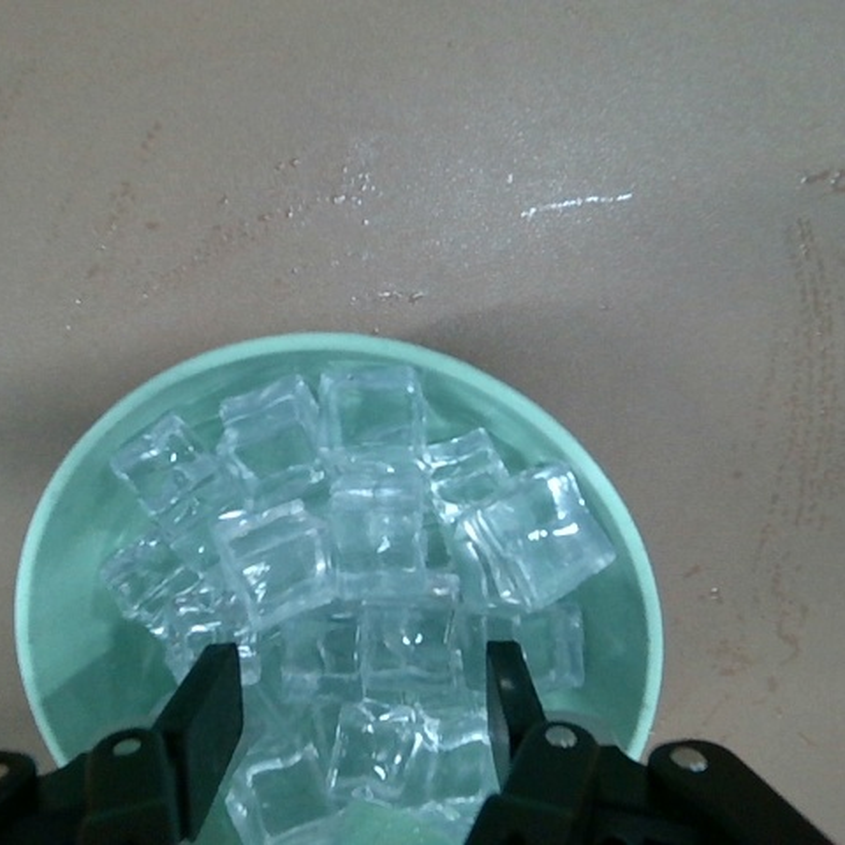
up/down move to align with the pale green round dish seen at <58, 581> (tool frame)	up 1 inch
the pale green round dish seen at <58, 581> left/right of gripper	left
